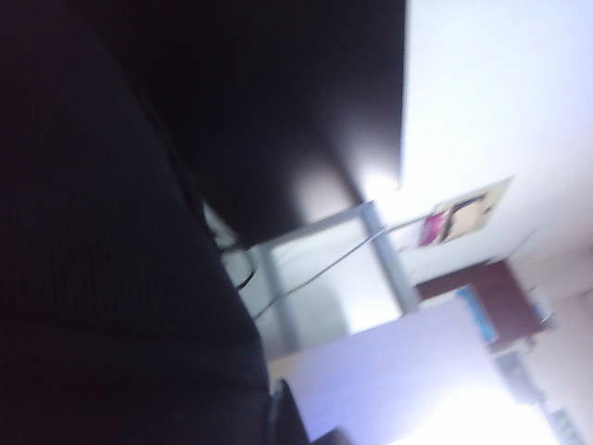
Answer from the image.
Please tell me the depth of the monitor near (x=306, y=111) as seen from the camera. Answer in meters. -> It's 0.540 m away.
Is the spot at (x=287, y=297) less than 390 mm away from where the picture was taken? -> no
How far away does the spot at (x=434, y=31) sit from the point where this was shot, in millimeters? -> It's roughly 700 mm from the lens.
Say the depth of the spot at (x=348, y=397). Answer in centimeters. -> I'd say 75.5 cm.
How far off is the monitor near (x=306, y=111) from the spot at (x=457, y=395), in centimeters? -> Around 54.5 cm, point to point.
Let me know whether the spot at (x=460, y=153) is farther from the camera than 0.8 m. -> yes
